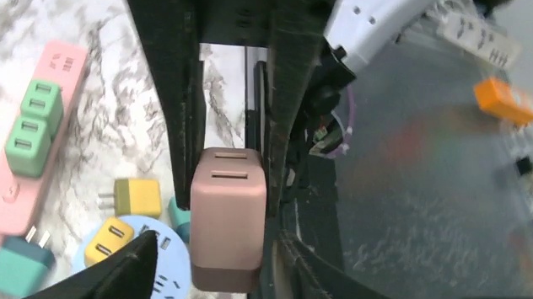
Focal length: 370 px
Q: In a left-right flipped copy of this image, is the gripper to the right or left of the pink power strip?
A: Left
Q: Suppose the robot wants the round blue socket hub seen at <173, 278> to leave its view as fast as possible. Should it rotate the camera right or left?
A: Right
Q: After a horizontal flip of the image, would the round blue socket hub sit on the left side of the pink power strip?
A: Yes
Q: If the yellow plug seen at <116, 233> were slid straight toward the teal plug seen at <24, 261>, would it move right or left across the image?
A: Left
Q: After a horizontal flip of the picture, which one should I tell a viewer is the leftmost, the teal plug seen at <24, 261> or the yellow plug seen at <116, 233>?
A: The yellow plug
